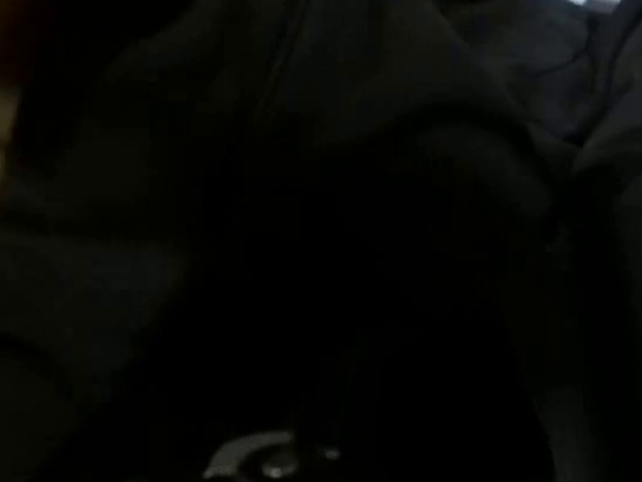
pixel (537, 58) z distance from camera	30 cm
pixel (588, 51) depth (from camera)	31 cm
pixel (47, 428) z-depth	24 cm
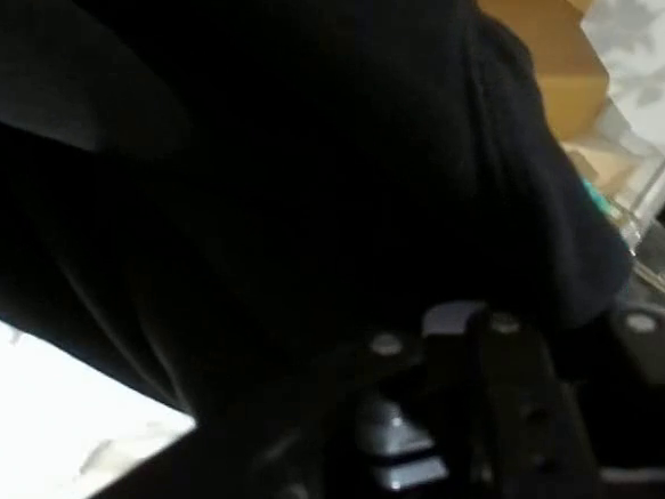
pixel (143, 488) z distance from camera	9 cm
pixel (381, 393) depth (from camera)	11 cm
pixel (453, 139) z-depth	13 cm
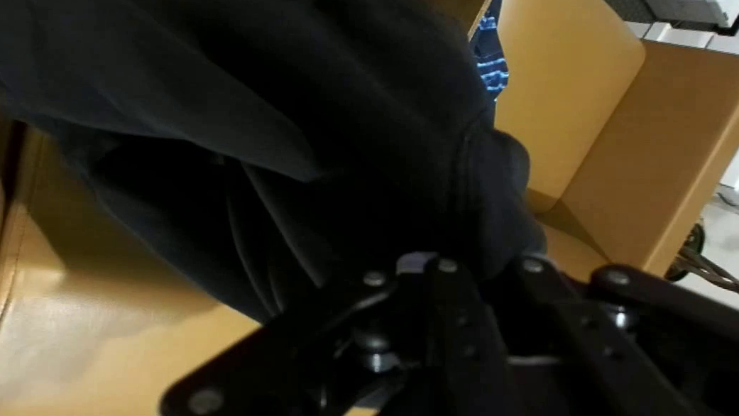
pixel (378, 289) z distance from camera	12 cm
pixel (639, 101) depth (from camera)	127 cm
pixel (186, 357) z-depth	44 cm
